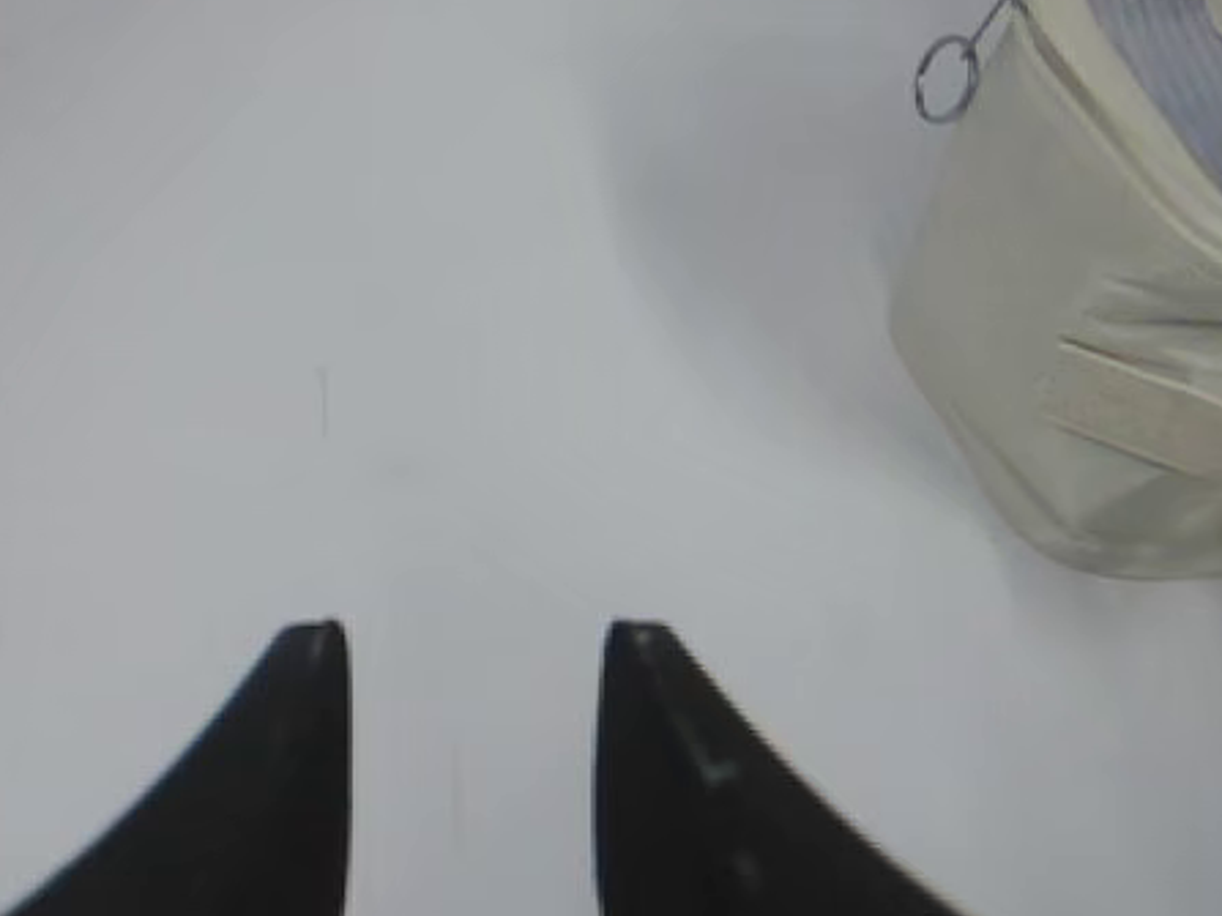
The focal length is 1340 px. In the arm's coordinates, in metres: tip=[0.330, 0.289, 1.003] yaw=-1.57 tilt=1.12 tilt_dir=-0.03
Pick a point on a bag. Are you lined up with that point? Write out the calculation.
Bag: at (1127, 313)
Where the gripper would land if lowered vertically: below the image
Error right in the image ≈ 0.188 m
Error up in the image ≈ 0.201 m
Image right, in the arm's axes = (cos(yaw), sin(yaw)) = (cos(-1.57), sin(-1.57)) = (0.001, -1.000)
Image up, in the arm's axes = (-sin(yaw), cos(yaw)) = (1.000, 0.001)
Move = error right * image right + error up * image up = 0.188 * (0.001, -1.000) + 0.201 * (1.000, 0.001) = (0.201, -0.188) m
Target = tip + move = (0.330, 0.289) + (0.201, -0.188) = (0.531, 0.101) m
Distance to move = sqrt(0.201^2 + (-0.188)^2) = 0.275 m
Lined up (within 0.02 m)? 0.275 >= 0.02, so no
